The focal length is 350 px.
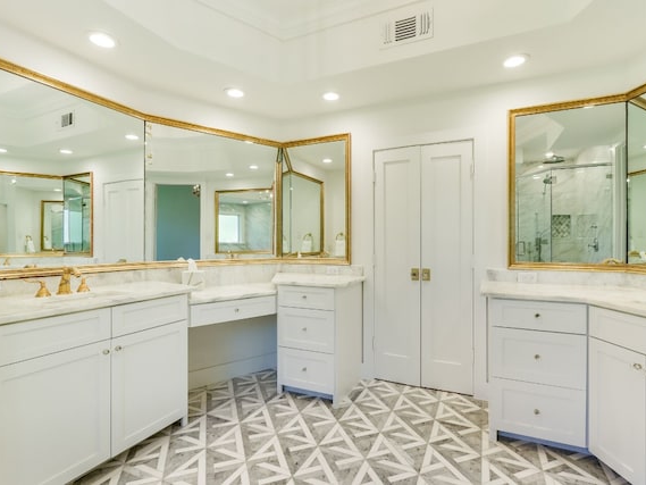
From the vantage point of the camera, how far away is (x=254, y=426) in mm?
2354

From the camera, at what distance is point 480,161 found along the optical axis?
2.69 metres

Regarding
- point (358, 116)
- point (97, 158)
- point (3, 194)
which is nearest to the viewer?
point (3, 194)

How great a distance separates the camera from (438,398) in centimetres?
270

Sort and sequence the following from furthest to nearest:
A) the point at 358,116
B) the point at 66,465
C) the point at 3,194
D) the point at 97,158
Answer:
the point at 358,116 → the point at 97,158 → the point at 3,194 → the point at 66,465

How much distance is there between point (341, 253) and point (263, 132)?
138 cm

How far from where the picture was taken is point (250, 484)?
1792 mm

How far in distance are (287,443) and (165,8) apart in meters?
2.69

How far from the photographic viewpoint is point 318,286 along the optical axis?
2.66 meters

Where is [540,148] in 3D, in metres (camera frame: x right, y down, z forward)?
(1.59, -0.69, 2.50)

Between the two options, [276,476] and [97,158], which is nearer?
[276,476]

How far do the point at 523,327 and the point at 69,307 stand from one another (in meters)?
2.39

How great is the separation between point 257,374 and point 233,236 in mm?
1302

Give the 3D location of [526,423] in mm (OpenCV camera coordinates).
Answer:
(1192, 1057, 2014)

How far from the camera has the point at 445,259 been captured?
9.19 feet

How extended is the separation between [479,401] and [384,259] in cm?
131

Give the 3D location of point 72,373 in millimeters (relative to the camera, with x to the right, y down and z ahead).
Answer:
(-1187, 619, 1700)

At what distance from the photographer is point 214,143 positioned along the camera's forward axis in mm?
3061

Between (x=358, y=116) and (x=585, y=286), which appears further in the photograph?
(x=358, y=116)

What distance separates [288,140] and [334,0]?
51.4 inches

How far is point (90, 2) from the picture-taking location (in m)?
1.77

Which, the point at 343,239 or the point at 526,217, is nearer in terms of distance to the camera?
the point at 526,217

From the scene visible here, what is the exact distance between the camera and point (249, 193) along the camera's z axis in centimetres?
325
